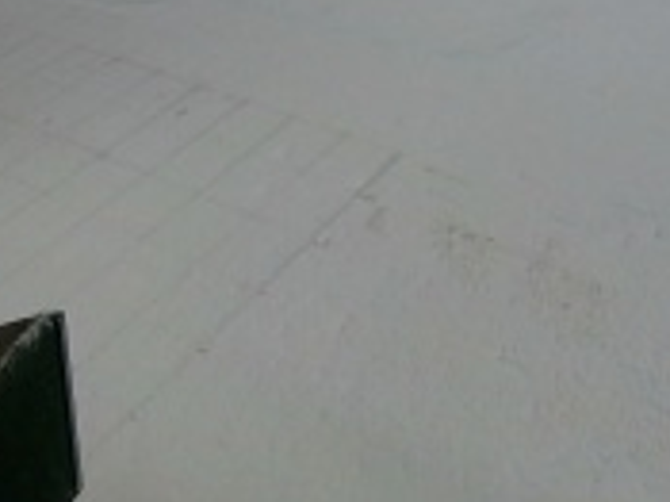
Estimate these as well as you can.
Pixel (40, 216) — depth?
235 mm
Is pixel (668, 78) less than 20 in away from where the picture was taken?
yes
